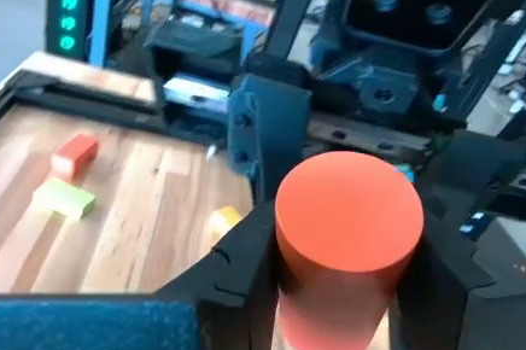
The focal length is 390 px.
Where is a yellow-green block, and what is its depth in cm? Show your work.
Position in the image: (62, 197)
Edges: (39, 187), (89, 210)
Apparent span = √((89 - 39)² + (210 - 187)²) = 55 px
True span ≈ 6.8 cm
Depth = focal length × true span / apparent span = 390 × 6.8 / 55 = 48.2 cm
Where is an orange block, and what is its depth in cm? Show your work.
Position in the image: (72, 158)
Edges: (56, 174), (93, 137)
Apparent span = √((93 - 56)² + (174 - 137)²) = 52 px
True span ≈ 6.9 cm
Depth = focal length × true span / apparent span = 390 × 6.9 / 52 = 51.8 cm
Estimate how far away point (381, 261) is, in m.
0.074
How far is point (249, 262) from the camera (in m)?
0.070
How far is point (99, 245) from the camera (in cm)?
45.8
